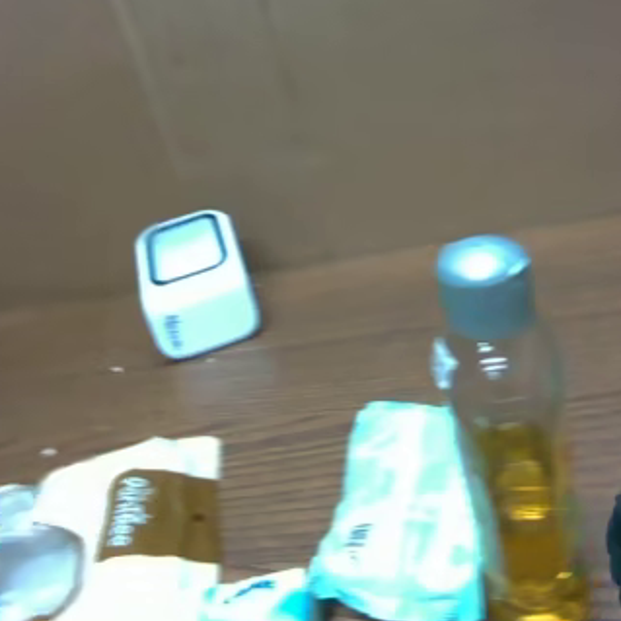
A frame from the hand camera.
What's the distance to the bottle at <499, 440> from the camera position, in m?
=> 0.216 metres
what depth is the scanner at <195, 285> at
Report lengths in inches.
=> 21.0 inches
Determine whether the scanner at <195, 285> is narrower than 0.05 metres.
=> no
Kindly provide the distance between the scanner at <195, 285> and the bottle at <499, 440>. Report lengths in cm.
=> 35.9 centimetres
